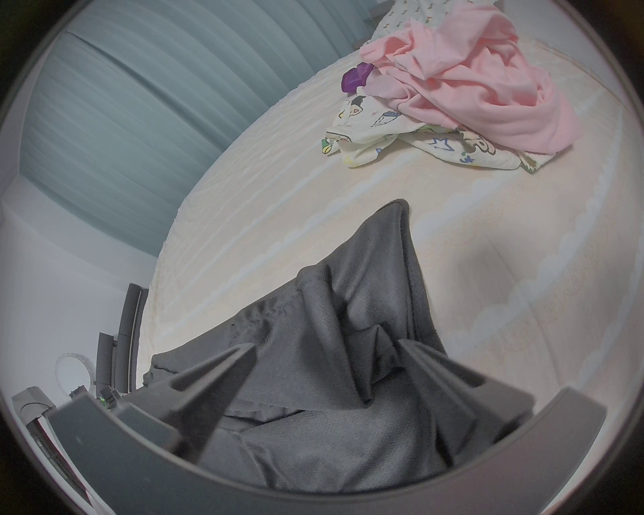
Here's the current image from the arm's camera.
1. Please report the distance between the lens and the surface at (389,210).
[A] 7.9 centimetres
[B] 11.7 centimetres
B
2. How much farther than the surface at (424,176) is the surface at (164,318) from the camera?
[A] 12.8 centimetres
[B] 23.8 centimetres
[C] 6.9 centimetres
B
3. the depth at the surface at (257,169)?
[A] 35.4 centimetres
[B] 14.2 centimetres
[C] 22.4 centimetres
A
